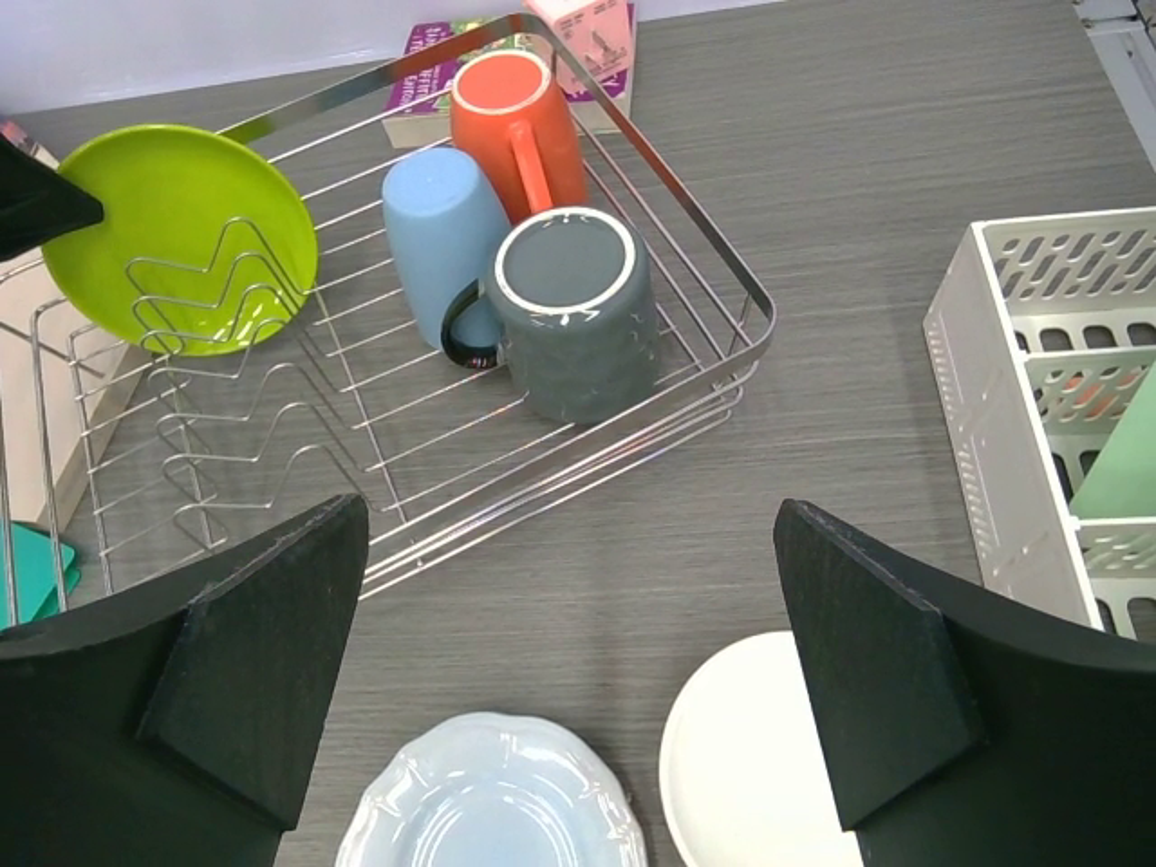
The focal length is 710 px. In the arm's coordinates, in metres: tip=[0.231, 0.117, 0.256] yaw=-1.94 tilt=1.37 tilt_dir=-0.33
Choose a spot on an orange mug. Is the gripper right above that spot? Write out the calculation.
Orange mug: at (515, 118)
Going straight down, the gripper lands at: (664, 691)
Gap right in the image ≈ -0.058 m
Gap up in the image ≈ 0.280 m
Image right, in the arm's axes = (cos(yaw), sin(yaw)) = (cos(-1.94), sin(-1.94)) = (-0.361, -0.933)
Image up, in the arm's axes = (-sin(yaw), cos(yaw)) = (0.933, -0.361)
Move = gap right × image right + gap up × image up = -0.058 × (-0.361, -0.933) + 0.280 × (0.933, -0.361) = (0.282, -0.047) m
New position = tip + move = (0.231, 0.117) + (0.282, -0.047) = (0.513, 0.070) m
Distance to move = √(0.282² + (-0.047)²) = 0.286 m
Lined up (within 0.02 m)? 0.286 ≥ 0.02, so no
